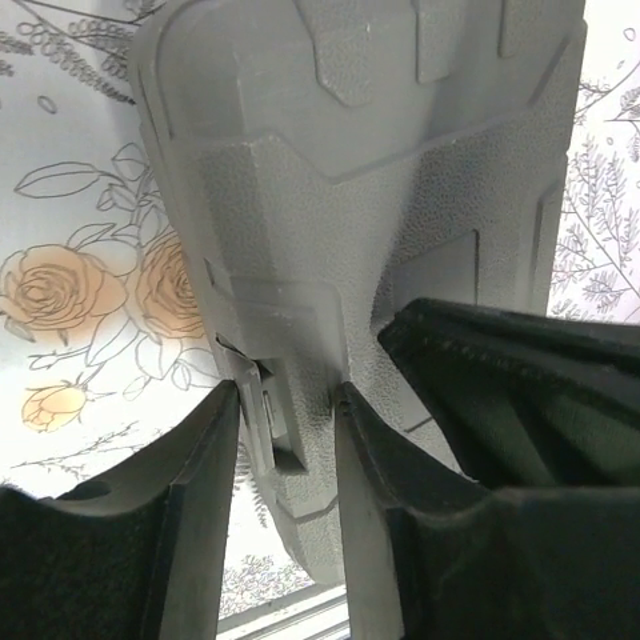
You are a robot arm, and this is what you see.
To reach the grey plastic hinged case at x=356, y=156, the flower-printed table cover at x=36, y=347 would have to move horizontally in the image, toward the right.
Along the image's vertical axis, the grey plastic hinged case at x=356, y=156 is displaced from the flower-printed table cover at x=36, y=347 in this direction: up.
